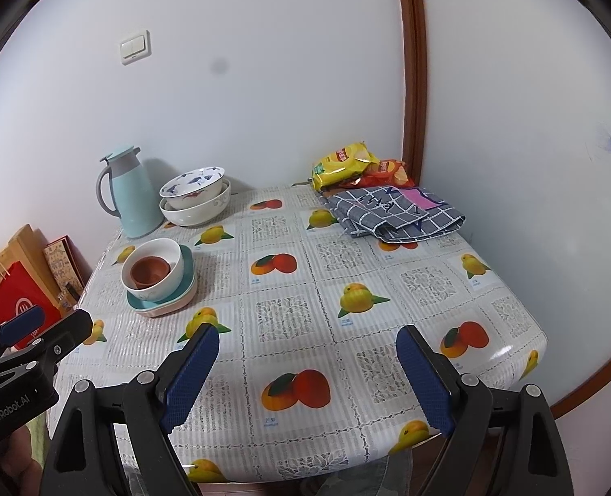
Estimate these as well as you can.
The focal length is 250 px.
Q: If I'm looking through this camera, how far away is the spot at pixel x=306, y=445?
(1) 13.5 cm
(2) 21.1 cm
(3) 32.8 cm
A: 2
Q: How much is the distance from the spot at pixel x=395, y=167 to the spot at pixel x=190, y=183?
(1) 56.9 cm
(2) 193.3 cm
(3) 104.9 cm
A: 1
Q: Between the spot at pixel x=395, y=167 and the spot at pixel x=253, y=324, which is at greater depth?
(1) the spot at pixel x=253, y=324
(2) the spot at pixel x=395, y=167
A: 2
